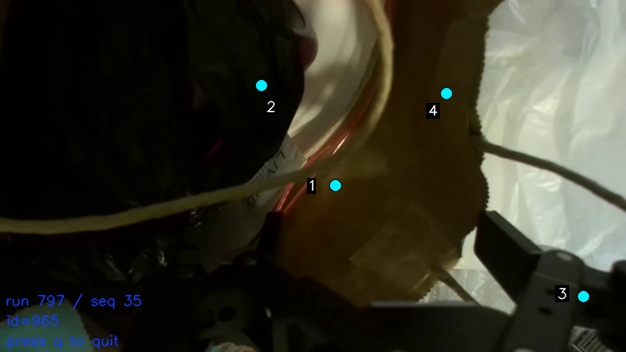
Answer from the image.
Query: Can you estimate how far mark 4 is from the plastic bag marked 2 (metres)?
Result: 0.085 m
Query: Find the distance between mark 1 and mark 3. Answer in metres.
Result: 0.161 m
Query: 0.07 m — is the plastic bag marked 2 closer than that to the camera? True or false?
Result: false
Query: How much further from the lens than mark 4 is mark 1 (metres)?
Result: 0.078 m
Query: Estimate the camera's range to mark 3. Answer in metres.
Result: 0.097 m
